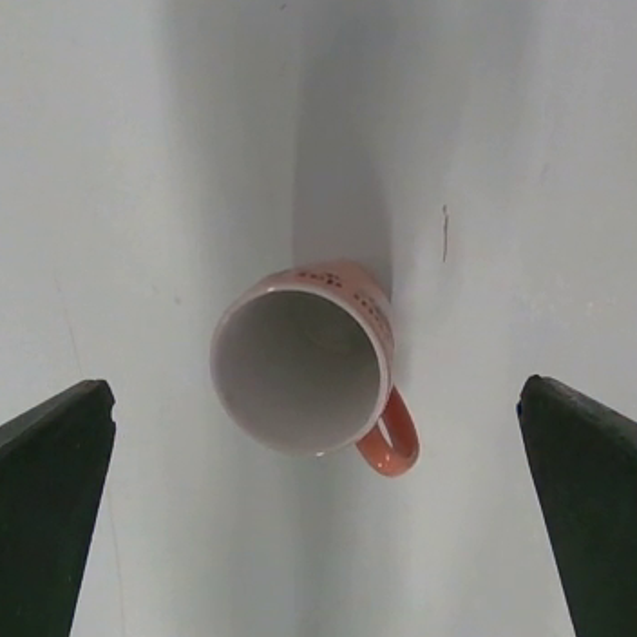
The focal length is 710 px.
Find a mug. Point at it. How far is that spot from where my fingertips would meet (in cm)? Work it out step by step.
Where the fingertips would meet: at (315, 390), depth ~ 14.9 cm
Mug: at (303, 350), depth ~ 32.8 cm
Forward = object depth - fingertip depth = 32.8 - 14.9 = 17.9 cm
Right of the fingertips ~ -0.7 cm
Down from the fingertips ~ 0.1 cm
Distance = sqrt(forward**2 + right**2 + down**2) = sqrt(17.9**2 + (-0.7)**2 + 0.1**2) = 17.9 cm
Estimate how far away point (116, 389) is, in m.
0.385
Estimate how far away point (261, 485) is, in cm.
38.0
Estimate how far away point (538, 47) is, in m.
0.291
